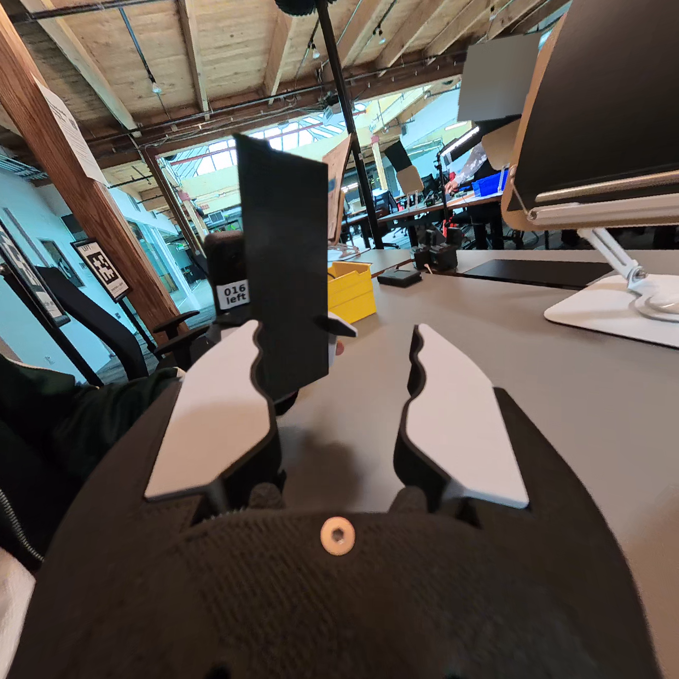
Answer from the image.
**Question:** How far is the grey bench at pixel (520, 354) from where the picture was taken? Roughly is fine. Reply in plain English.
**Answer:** It's 336 mm away.

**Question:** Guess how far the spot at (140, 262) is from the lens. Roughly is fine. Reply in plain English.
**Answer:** Estimated at 1626 mm.

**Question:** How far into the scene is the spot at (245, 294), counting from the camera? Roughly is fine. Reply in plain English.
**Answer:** The spot at (245, 294) sits about 326 mm away.

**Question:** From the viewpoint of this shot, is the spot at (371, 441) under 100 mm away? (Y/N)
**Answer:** N.

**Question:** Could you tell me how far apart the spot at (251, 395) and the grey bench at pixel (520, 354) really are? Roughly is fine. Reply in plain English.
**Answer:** It comes to 347 mm.

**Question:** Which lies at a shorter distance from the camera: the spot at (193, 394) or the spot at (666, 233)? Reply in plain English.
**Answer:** The spot at (193, 394), it seems.

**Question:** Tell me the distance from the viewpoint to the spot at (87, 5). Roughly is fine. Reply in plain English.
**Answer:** 2338 mm or so.

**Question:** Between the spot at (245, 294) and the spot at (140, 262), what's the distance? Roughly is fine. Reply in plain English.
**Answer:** Best guess: 1703 mm.

